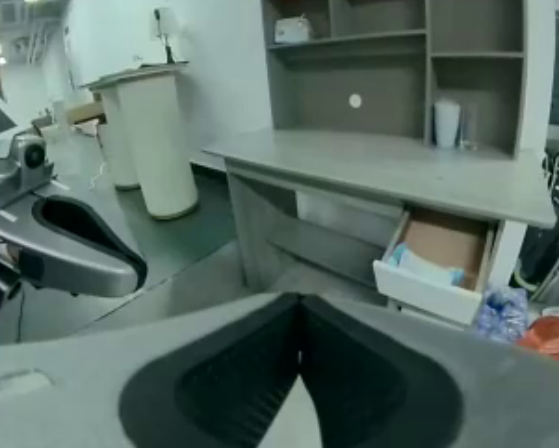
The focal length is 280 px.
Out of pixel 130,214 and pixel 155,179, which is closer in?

pixel 155,179

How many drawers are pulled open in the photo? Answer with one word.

One

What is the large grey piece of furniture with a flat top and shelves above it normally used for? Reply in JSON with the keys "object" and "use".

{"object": "desk", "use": "working or studying at, and storing things"}

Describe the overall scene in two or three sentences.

A grey desk with built-in shelves stands against a white wall in an indoor room, with some items on its shelves and surface. Dark gripper jaws fill the bottom of the view, and part of another robotic-looking device appears on the left. Pale, rounded pedestals stand further back, and plastic bags lie on the right.

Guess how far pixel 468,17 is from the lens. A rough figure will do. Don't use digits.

fifty-five centimetres

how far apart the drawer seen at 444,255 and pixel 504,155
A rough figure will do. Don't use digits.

thirty-seven centimetres

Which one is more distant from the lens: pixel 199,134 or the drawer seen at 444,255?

pixel 199,134

